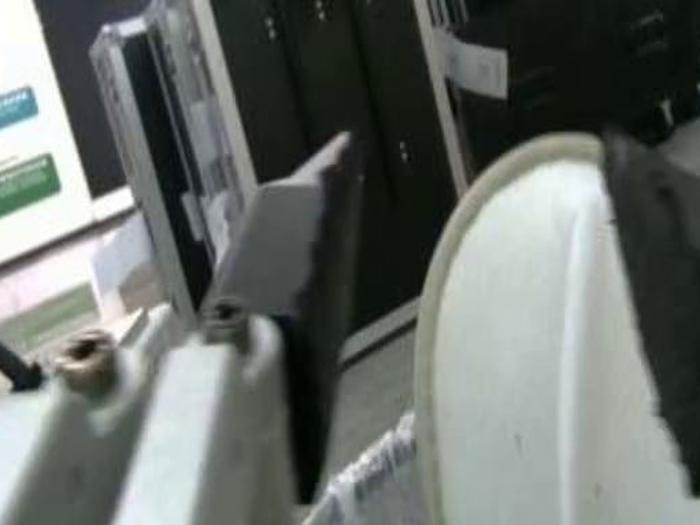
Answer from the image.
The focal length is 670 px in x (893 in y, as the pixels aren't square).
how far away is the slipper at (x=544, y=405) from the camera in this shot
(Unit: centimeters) ~18.3 cm
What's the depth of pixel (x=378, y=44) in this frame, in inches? ~57.8 in
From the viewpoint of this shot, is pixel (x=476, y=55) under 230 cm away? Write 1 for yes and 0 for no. 1
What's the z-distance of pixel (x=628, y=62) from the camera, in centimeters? ~183.2 cm
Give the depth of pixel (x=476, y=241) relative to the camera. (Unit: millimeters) ~219 mm
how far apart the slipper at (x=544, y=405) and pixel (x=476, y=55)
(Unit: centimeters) ~145.4 cm
